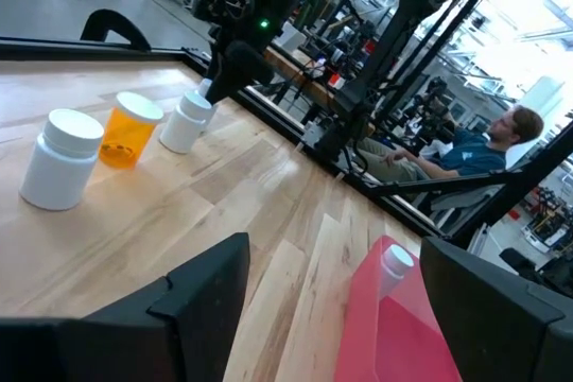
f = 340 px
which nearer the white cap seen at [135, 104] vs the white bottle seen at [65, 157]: white bottle
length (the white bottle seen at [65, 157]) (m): 0.078
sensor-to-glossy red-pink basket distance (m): 0.387
